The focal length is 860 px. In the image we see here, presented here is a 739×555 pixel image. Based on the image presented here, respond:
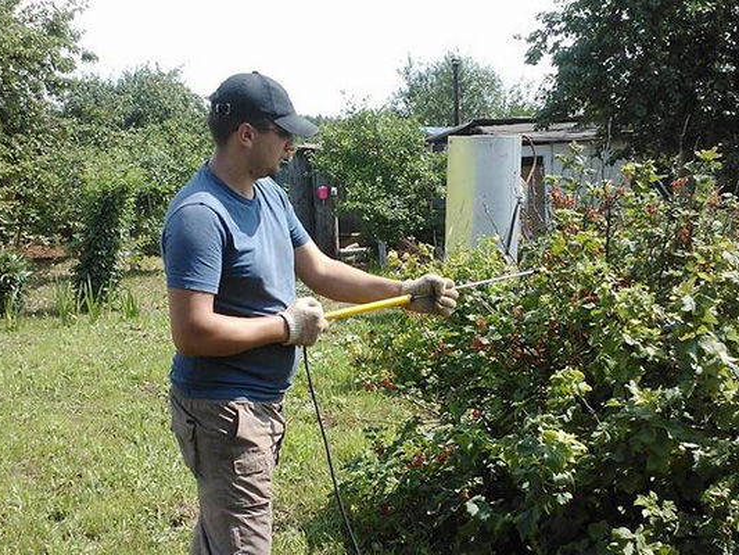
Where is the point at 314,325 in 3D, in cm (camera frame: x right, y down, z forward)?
(-16, 14, 253)

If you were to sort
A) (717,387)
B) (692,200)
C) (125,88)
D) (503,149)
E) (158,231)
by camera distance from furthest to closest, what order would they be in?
(125,88), (158,231), (503,149), (692,200), (717,387)

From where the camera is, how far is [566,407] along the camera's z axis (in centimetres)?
284

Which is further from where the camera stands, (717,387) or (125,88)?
(125,88)

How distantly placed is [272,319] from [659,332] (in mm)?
1167

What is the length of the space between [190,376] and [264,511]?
47 cm

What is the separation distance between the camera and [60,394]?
6274mm

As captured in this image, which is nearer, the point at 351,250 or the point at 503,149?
the point at 503,149

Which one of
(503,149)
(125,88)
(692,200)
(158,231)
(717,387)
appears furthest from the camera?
(125,88)

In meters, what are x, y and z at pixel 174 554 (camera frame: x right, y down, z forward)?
(-0.83, 1.18, 3.68)

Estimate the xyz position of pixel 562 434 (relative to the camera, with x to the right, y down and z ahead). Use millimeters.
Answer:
(569, 465, 2541)

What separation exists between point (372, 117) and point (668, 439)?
13.2m

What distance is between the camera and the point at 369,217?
14.1m

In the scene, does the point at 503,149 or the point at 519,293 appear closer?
the point at 519,293

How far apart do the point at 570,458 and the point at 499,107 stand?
5074 cm

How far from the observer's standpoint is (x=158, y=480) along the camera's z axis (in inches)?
174

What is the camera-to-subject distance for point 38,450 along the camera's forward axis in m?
4.95

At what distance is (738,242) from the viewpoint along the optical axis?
3296mm

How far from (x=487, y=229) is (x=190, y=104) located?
34.2m

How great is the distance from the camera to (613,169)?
1256 centimetres

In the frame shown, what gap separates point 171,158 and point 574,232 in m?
13.9

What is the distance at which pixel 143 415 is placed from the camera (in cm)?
564

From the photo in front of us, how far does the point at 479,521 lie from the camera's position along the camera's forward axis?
301cm
